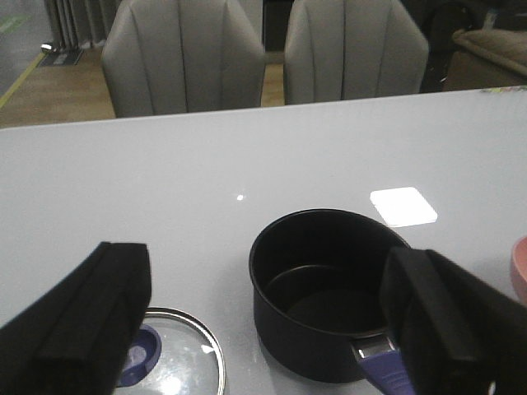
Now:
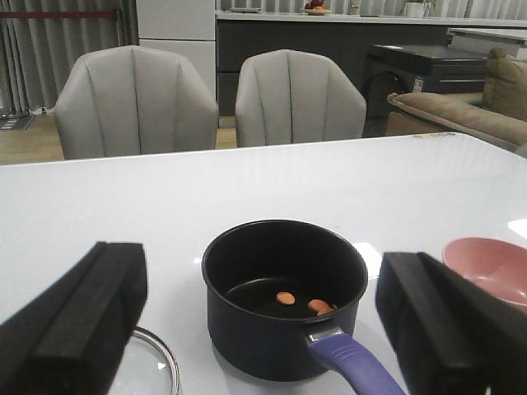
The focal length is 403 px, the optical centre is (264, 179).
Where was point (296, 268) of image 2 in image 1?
[345, 257]
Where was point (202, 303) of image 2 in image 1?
[248, 287]
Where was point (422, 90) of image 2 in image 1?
[494, 25]
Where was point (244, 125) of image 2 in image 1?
[293, 74]
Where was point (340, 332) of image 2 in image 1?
[391, 349]
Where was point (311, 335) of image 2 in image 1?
[361, 350]
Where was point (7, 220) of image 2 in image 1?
[61, 185]
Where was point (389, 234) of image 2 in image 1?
[446, 214]
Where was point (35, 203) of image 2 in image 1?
[87, 167]
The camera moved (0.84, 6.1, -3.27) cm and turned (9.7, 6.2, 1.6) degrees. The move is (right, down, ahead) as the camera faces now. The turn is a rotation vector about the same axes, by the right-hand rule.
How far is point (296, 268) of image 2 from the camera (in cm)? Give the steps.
Match in image 1: (345, 257)
Lens distortion: small
With the camera's turn undone = (345, 257) rotated by (-9.7, -6.2, -1.6) degrees = (306, 327)
Parallax in y = 327 - 268 = 59 px
Pixels from centre = 327 - 179 = 148 px
Depth = (focal length * move down - pixels from centre * move ahead) / parallax = (403 * 6.1 - 148 * (-3.27)) / 59 = (2458.3 - (-483.96)) / 59 = 2942.26 / 59 = 49.9 cm
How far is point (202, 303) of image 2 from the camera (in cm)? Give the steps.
Match in image 1: (248, 287)
Lens distortion: small
With the camera's turn undone = (248, 287) rotated by (-9.7, -6.2, -1.6) degrees = (206, 367)
Parallax in y = 367 - 303 = 64 px
Pixels from centre = 367 - 179 = 188 px
Depth = (focal length * move down - pixels from centre * move ahead) / parallax = (403 * 6.1 - 188 * (-3.27)) / 64 = (2458.3 - (-614.76)) / 64 = 3073.06 / 64 = 48.0 cm
